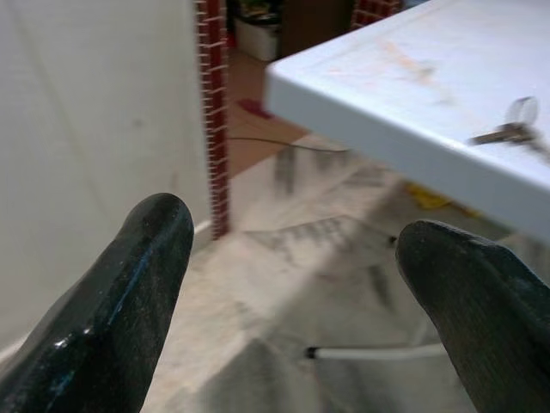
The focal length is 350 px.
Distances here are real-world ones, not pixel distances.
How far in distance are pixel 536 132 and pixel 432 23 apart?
31.0 cm

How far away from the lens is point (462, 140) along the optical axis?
26.8 cm

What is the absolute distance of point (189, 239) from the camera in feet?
0.33

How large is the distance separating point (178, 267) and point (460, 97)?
1.085ft

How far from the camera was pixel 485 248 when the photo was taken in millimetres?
76

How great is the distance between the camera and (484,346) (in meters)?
0.07

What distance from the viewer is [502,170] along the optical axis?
0.25 metres

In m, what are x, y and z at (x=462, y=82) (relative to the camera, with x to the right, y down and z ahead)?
(0.188, -0.125, 0.356)

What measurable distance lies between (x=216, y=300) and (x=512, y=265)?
91.7 centimetres

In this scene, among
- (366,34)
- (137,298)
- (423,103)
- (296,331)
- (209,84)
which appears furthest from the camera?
(296,331)

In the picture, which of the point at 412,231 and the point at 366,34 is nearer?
the point at 412,231

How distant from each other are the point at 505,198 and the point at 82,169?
68.6 cm

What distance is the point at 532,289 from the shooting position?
0.06 m

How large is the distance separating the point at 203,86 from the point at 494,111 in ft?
1.99

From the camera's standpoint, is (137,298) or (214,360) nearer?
(137,298)

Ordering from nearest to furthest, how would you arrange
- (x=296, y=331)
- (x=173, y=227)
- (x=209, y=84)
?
(x=173, y=227), (x=209, y=84), (x=296, y=331)

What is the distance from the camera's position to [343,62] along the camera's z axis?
36.7 cm

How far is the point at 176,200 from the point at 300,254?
3.189 ft

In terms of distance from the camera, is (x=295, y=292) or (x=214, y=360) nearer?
(x=214, y=360)

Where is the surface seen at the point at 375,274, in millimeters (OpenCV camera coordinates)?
(284, 205, 1020)

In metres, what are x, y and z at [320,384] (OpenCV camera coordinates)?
(0.099, 0.426, 0.820)

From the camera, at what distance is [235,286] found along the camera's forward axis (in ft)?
3.15

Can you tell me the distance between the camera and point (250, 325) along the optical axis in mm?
887
